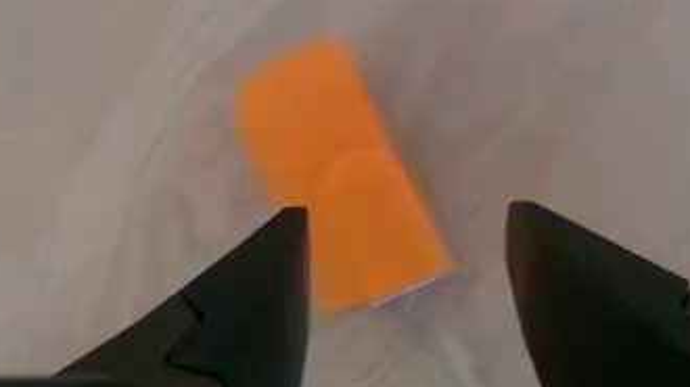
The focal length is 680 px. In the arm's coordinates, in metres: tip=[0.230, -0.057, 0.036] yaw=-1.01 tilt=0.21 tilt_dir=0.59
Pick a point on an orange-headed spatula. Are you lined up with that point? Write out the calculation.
Orange-headed spatula: at (333, 178)
Where the gripper would land: (388, 172)
Error right in the image ~ -0.012 m
Error up in the image ~ -0.001 m
Image right, in the arm's axes = (cos(yaw), sin(yaw)) = (cos(-1.01), sin(-1.01)) = (0.532, -0.847)
Image up, in the arm's axes = (-sin(yaw), cos(yaw)) = (0.847, 0.532)
Move = error right * image right + error up * image up = -0.012 * (0.532, -0.847) + (-0.001) * (0.847, 0.532) = (-0.007, 0.010) m
Goal = tip + move = (0.230, -0.057) + (-0.007, 0.010) = (0.223, -0.047) m
Length of the move = sqrt((-0.007)**2 + 0.010**2) = 0.012 m
Lined up (within 0.02 m)? 0.012 < 0.02, so yes
